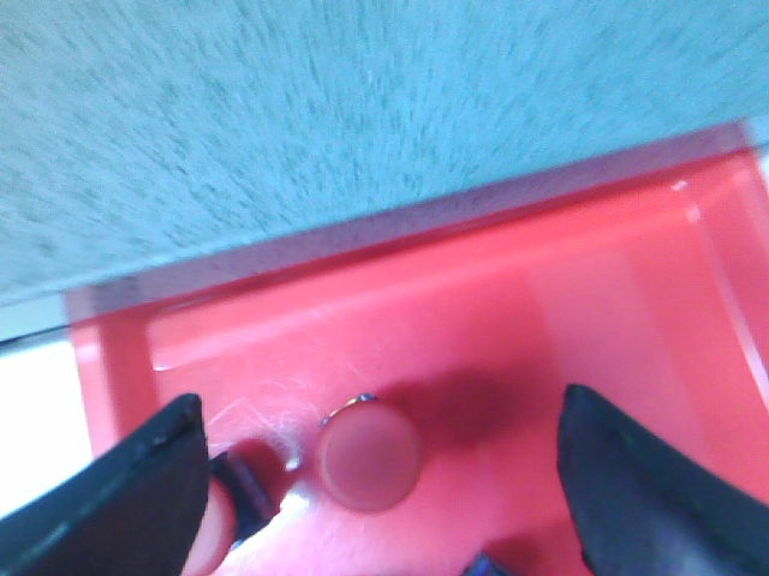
(1) How far are the tips of the gripper jaws from the red plastic tray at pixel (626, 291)?
Solution: 22.1 cm
